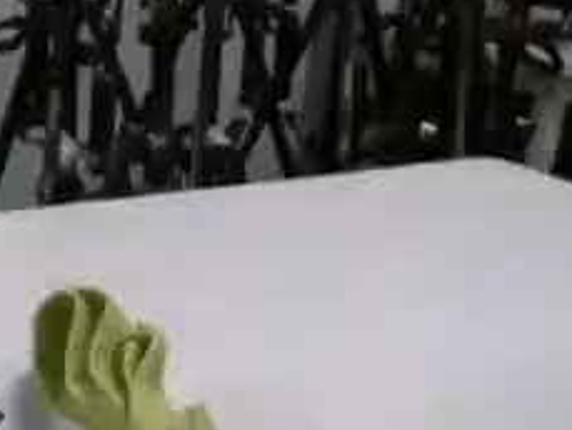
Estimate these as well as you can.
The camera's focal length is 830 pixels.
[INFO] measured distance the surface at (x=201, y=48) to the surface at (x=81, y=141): 29.4 cm
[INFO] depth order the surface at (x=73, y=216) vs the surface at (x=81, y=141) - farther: the surface at (x=81, y=141)
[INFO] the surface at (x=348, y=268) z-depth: 57.9 cm
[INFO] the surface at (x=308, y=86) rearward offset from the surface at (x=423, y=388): 124.1 cm
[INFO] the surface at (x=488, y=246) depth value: 64.8 cm
